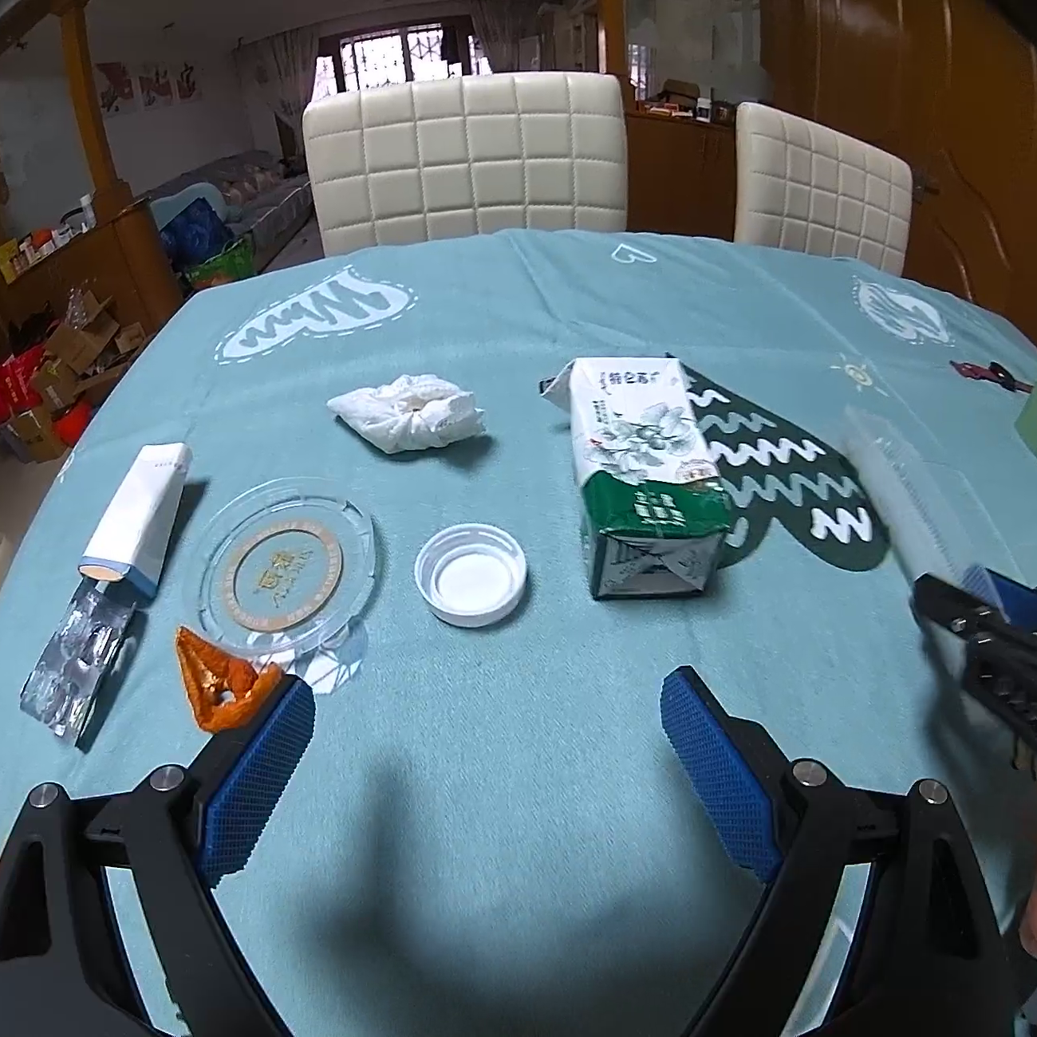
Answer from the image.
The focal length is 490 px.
Prompt: Tell me the distance from the viewpoint to the white lid. I need it in centimetres.
Response: 18.4 centimetres

Prompt: Is the white lid small enough across to fit a 7.8 centimetres opening? (Y/N)
Response: Y

Prompt: From the camera, how far is the tissue at (418, 412)? I need it in centimetres.
Response: 21.7 centimetres

